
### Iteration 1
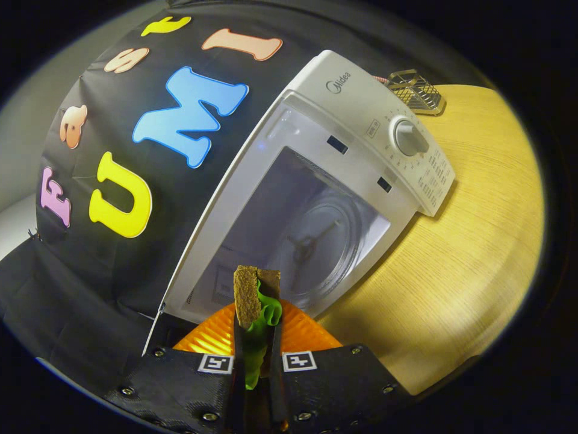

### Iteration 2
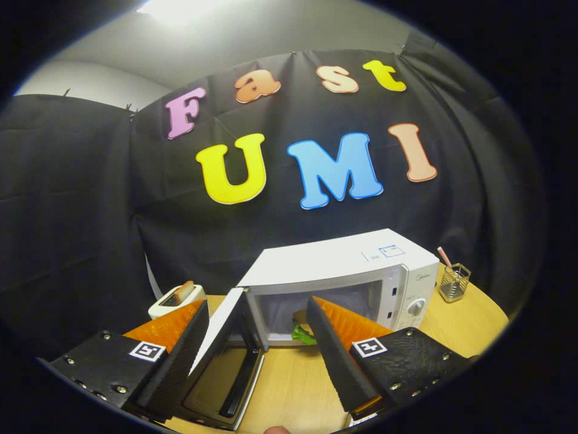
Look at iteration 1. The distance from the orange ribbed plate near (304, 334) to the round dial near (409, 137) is 7.4 inches.
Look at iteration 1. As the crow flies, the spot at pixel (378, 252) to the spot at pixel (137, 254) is 31.5 inches.
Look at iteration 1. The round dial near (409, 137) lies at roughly 5.5 inches from the camera.
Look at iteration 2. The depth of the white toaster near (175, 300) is 17.5 inches.
